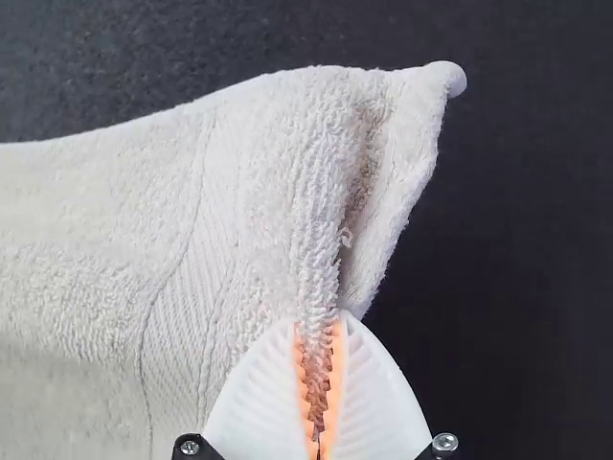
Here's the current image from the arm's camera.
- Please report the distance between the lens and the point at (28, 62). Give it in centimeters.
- 26.6 centimeters
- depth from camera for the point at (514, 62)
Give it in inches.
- 9.0 inches
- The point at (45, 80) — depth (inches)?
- 10.1 inches
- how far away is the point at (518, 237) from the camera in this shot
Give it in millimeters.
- 203 millimeters
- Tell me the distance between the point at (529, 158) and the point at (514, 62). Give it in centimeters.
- 5.4 centimeters
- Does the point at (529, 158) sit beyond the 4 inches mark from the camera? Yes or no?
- Yes
